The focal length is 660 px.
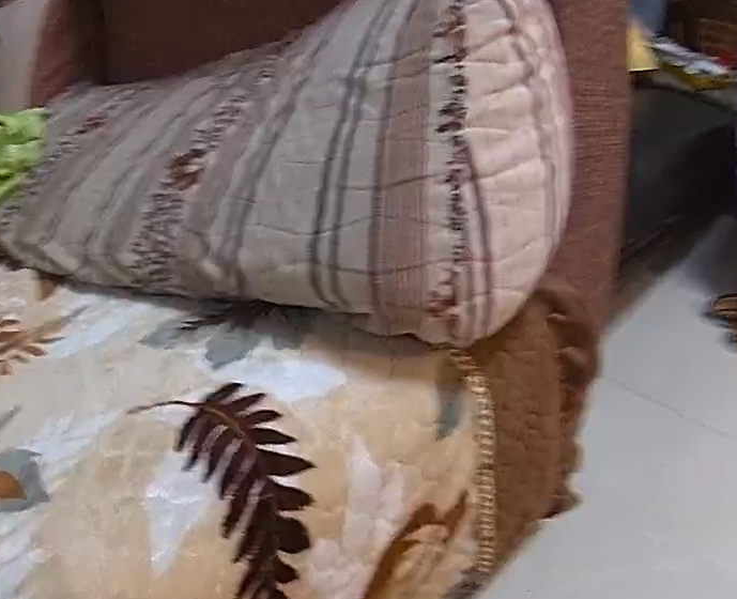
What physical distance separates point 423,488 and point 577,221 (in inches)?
11.37

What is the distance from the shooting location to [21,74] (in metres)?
0.856

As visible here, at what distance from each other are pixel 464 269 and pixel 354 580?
0.625 feet

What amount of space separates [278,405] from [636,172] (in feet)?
3.752

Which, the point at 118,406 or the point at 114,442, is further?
the point at 118,406

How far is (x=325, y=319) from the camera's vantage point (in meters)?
0.462

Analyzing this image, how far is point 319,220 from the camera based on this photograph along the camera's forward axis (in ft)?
1.333

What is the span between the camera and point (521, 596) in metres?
0.741

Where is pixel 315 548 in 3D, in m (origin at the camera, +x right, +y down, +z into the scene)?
(-0.026, 0.129, 0.323)

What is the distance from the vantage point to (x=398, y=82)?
1.363 ft

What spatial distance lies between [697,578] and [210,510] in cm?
74.9

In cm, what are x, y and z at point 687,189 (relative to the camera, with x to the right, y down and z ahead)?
(83.2, -33.3, 156.6)

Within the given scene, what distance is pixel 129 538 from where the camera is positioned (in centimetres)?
28.1

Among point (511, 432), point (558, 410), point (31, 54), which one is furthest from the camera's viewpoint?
point (31, 54)

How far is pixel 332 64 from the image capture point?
0.481 metres

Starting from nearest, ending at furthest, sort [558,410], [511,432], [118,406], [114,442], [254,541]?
[254,541] → [114,442] → [118,406] → [511,432] → [558,410]

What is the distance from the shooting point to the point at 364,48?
1.512 feet

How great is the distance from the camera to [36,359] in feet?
1.456

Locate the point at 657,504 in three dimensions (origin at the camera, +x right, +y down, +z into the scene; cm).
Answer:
(44.5, 27.0, 88.8)

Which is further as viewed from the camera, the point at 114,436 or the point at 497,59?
the point at 497,59

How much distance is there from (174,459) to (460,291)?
187mm

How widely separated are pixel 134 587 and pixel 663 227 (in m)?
1.531

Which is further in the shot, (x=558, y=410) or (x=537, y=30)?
(x=558, y=410)
